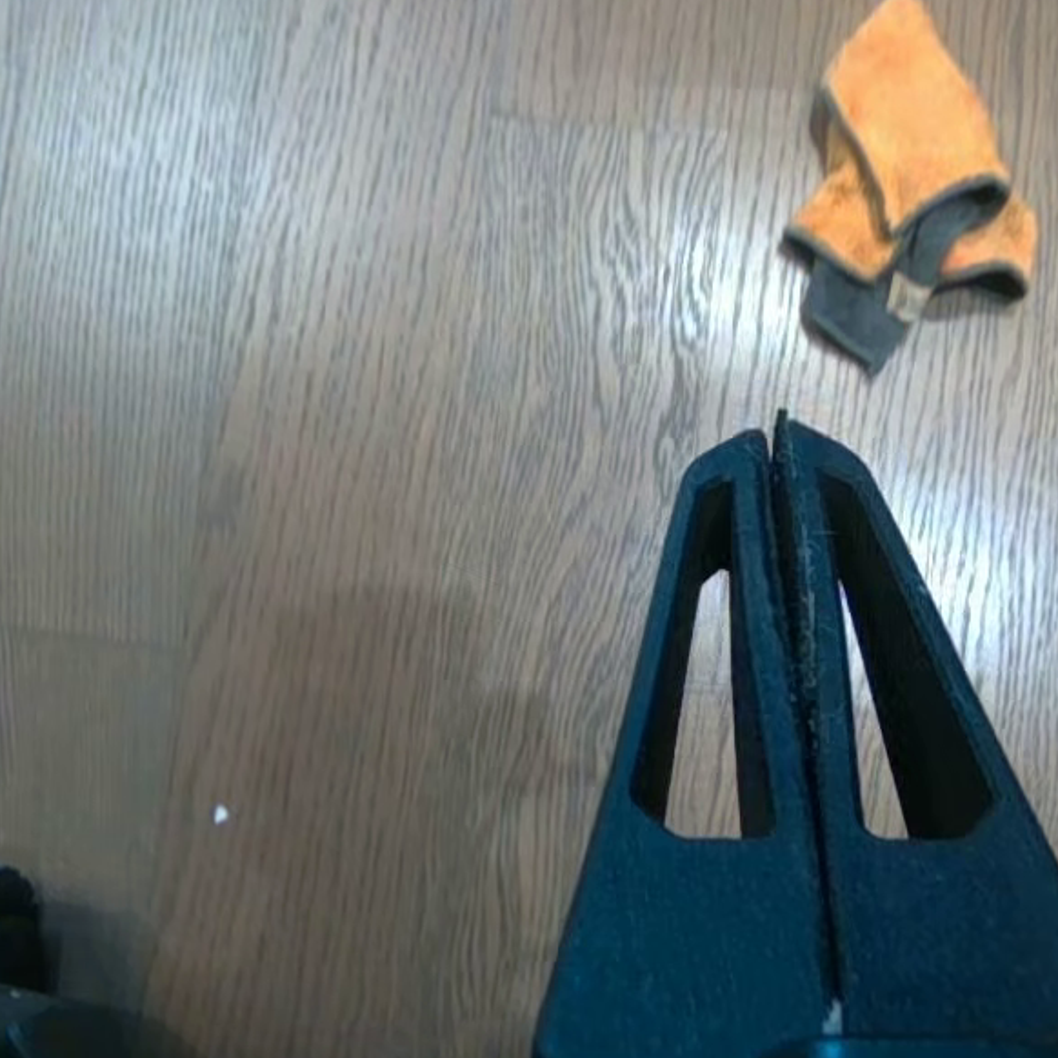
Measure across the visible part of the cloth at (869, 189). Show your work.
True size: about 11.4 cm
Edges: (786, 233), (991, 126)
Apparent size = sqrt((991 - 786)^2 + (233 - 126)^2) = 231 px
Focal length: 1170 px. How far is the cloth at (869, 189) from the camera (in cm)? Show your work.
Distance = focal length * true size / apparent size = 1170 * 11.4 / 231 = 57.7 cm
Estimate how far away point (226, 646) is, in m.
0.596
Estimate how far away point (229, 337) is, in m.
0.611
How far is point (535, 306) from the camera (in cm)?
61.4
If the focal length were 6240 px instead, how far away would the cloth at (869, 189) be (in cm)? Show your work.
Distance = focal length * true size / apparent size = 6240 * 11.4 / 231 = 307.9 cm
